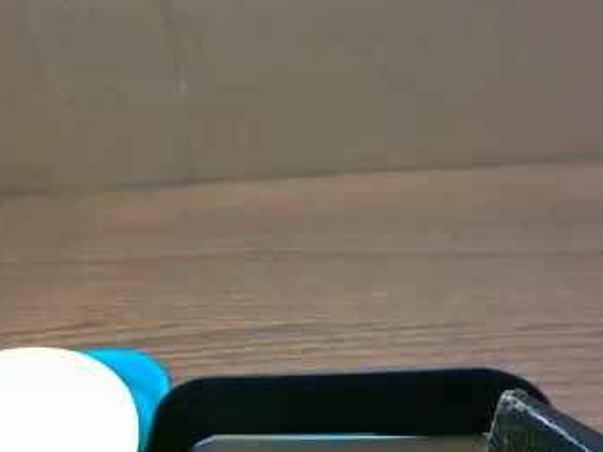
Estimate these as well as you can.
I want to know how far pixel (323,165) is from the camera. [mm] 619 mm
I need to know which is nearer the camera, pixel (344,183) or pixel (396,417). pixel (396,417)
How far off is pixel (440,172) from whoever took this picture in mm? 610 mm
